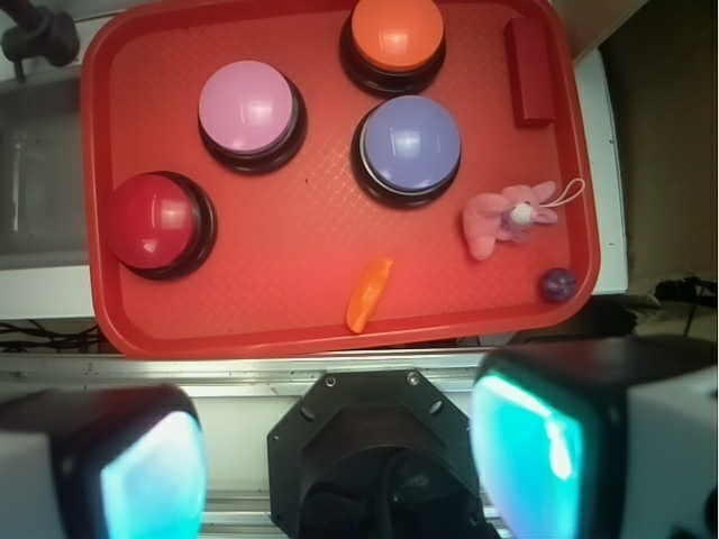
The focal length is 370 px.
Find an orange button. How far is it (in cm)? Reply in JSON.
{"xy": [393, 37], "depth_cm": 26.8}
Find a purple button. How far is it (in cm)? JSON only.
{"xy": [409, 145], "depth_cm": 26.5}
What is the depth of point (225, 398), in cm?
28.7
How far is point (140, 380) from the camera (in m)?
0.29
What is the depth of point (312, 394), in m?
0.26
